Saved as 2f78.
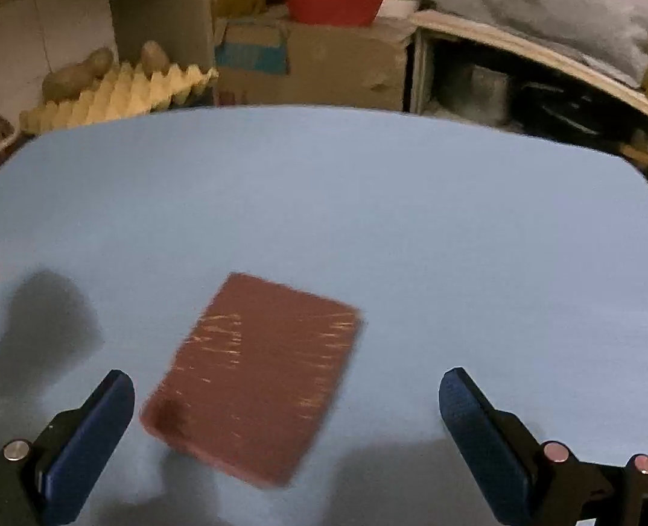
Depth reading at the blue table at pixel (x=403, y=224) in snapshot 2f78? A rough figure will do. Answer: 9 inches
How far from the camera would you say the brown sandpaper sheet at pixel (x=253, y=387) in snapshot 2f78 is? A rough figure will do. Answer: 5 inches
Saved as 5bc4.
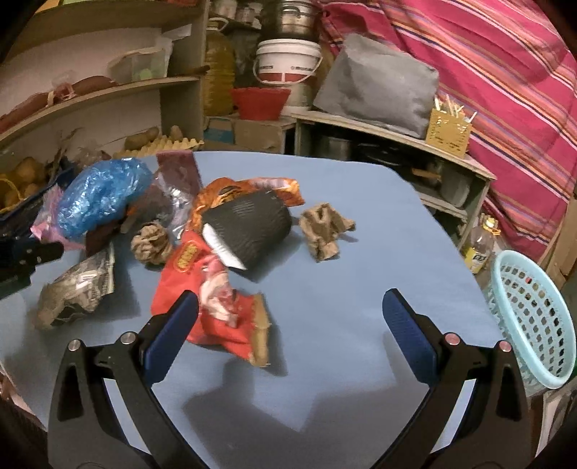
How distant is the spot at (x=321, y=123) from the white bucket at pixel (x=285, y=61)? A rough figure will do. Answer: 13 inches
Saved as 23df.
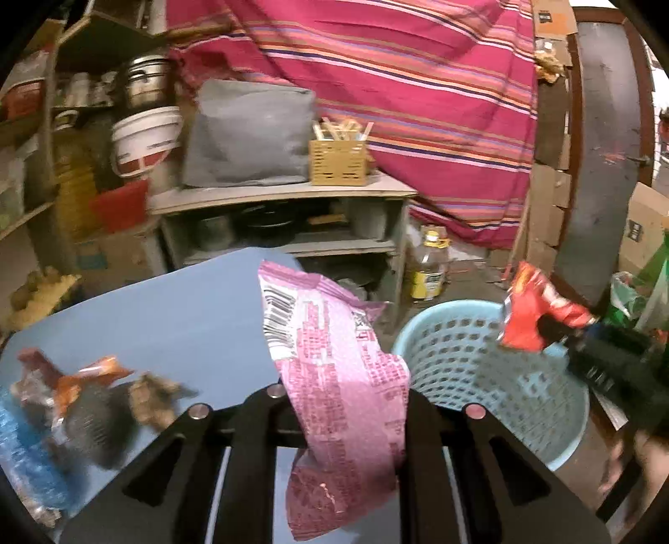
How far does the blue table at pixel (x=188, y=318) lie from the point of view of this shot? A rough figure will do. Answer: 12 inches
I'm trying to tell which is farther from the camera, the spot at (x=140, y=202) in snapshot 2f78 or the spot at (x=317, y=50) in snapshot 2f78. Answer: the spot at (x=317, y=50) in snapshot 2f78
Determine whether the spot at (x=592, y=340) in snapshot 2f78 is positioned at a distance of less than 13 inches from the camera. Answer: yes
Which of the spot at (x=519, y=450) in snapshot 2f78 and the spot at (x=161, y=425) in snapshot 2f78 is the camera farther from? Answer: the spot at (x=161, y=425) in snapshot 2f78
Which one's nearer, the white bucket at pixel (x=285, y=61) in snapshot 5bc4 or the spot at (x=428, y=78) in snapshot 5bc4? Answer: the spot at (x=428, y=78) in snapshot 5bc4
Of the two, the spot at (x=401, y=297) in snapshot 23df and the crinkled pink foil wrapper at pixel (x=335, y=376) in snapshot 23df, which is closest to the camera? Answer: the crinkled pink foil wrapper at pixel (x=335, y=376) in snapshot 23df
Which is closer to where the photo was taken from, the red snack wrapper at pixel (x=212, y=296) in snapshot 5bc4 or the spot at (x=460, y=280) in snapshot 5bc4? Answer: the red snack wrapper at pixel (x=212, y=296) in snapshot 5bc4
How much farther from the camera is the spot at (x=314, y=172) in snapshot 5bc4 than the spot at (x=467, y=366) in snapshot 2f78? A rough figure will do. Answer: 10 inches
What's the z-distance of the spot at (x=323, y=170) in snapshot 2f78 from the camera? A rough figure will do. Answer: 10 inches
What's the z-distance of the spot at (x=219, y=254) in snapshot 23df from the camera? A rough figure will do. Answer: 31 inches
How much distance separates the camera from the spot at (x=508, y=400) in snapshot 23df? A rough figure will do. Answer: 12 inches
